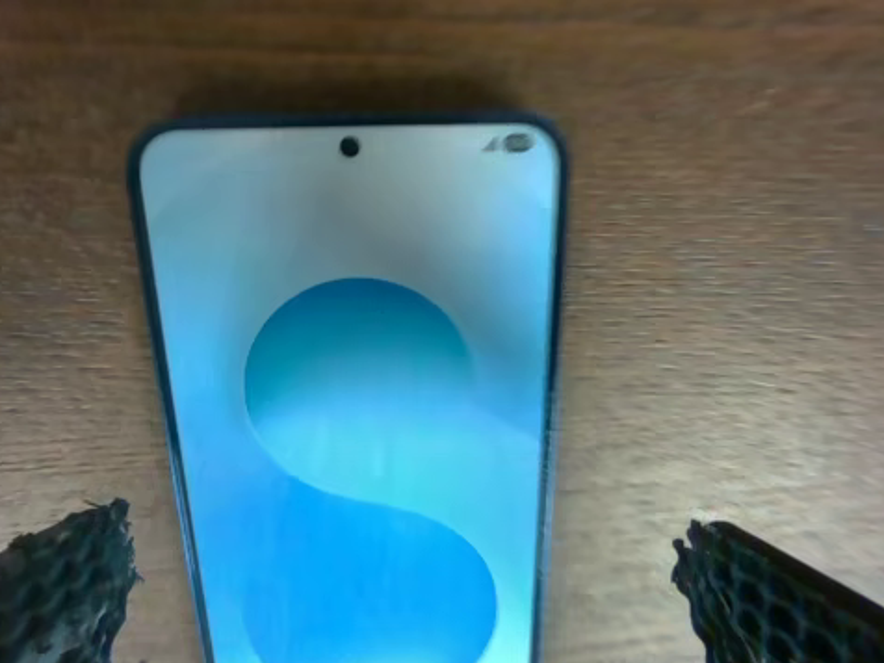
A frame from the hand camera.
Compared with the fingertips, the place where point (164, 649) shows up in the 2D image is lower.
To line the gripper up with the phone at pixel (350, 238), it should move 1.1 cm left and 4.0 cm up.
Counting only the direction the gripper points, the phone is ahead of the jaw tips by 3.4 cm.
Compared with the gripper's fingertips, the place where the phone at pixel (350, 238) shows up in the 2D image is higher.
